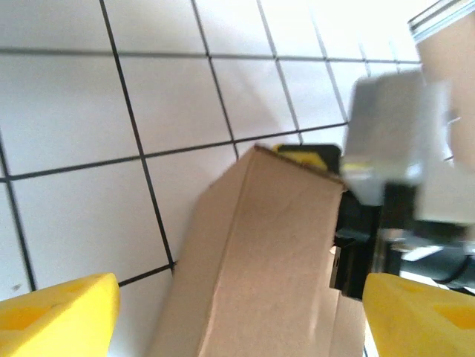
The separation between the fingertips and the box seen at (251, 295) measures 4 centimetres.
